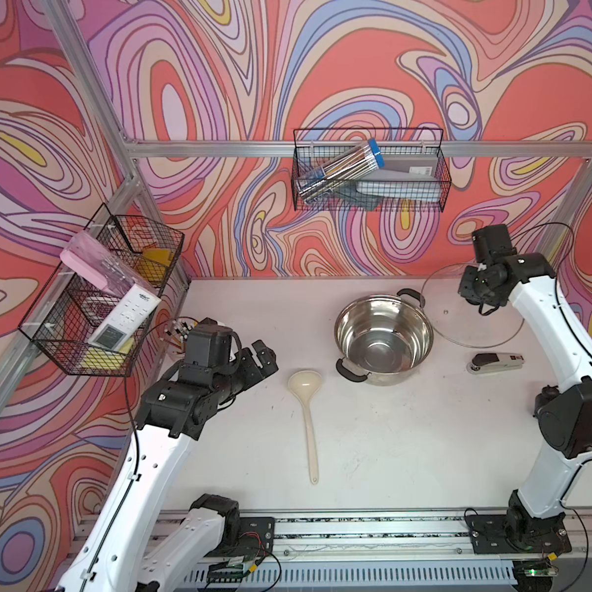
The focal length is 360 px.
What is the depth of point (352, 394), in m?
0.953
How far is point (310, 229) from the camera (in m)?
1.125
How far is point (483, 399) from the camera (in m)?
0.946
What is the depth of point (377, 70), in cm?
81.0
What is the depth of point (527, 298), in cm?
56.3
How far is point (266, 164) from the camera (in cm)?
97.1
